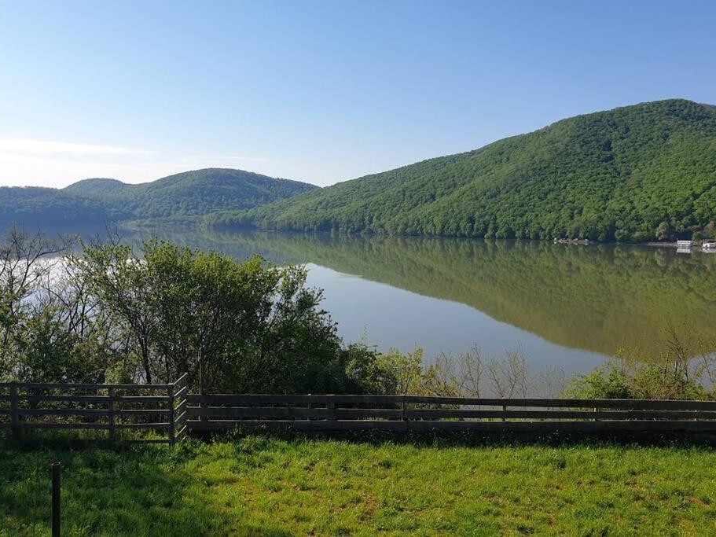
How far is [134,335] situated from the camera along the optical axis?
15.7 m

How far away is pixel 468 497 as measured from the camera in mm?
8775

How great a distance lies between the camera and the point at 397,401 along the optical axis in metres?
11.6

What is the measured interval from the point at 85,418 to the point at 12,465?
11.7 ft

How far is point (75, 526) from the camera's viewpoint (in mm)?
6854

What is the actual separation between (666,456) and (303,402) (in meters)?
7.63

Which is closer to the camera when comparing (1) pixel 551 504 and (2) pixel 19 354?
(1) pixel 551 504

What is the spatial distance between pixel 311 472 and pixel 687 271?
250 ft

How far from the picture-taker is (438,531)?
25.2 feet

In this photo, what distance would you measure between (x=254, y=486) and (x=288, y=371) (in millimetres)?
7240

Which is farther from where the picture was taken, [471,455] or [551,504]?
[471,455]

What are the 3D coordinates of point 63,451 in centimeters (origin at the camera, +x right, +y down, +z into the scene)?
(-548, 341, 950)

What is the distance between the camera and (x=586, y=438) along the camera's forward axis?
11813mm

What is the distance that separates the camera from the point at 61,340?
48.2 ft

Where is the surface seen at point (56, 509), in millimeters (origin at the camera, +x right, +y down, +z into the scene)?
(-2465, 1965, 4168)

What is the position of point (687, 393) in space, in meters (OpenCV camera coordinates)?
(11.10, 4.22, 17.77)

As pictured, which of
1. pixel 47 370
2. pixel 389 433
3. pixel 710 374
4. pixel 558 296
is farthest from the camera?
pixel 558 296

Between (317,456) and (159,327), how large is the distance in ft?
25.0

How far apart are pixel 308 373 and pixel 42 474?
7.94 m

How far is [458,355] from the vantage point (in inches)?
1184

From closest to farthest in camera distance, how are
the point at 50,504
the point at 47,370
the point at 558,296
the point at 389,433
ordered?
1. the point at 50,504
2. the point at 389,433
3. the point at 47,370
4. the point at 558,296

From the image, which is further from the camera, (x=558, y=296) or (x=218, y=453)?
(x=558, y=296)

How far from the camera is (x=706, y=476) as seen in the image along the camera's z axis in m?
9.88
